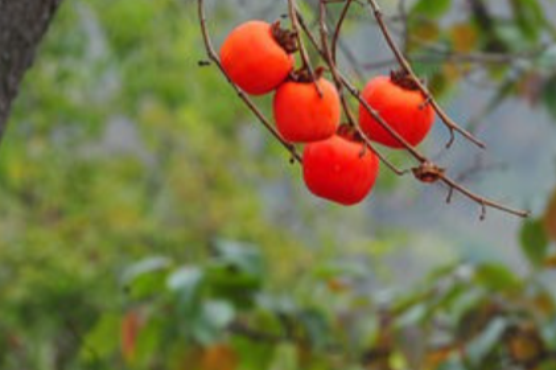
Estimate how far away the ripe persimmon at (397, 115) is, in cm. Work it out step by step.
Opposite edges: (357, 112), (435, 112)
True span ≈ 6.5 cm
Apparent span = 435 − 357 = 78 px
Focal length ≈ 5360 px
Depth = focal length × true span ÷ apparent span = 5360 × 6.5 ÷ 78 = 446.7 cm
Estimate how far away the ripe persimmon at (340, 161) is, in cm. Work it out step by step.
Opposite edges: (343, 126), (343, 206)
True span ≈ 6.6 cm
Apparent span = 206 − 126 = 80 px
Depth = focal length × true span ÷ apparent span = 5360 × 6.6 ÷ 80 = 442.2 cm
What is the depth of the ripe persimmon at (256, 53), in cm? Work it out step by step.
Opposite edges: (217, 58), (293, 58)
True span ≈ 6.2 cm
Apparent span = 293 − 217 = 76 px
Depth = focal length × true span ÷ apparent span = 5360 × 6.2 ÷ 76 = 437.3 cm
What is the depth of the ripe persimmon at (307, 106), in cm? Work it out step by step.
Opposite edges: (272, 112), (342, 112)
True span ≈ 5.7 cm
Apparent span = 342 − 272 = 70 px
Depth = focal length × true span ÷ apparent span = 5360 × 5.7 ÷ 70 = 436.5 cm
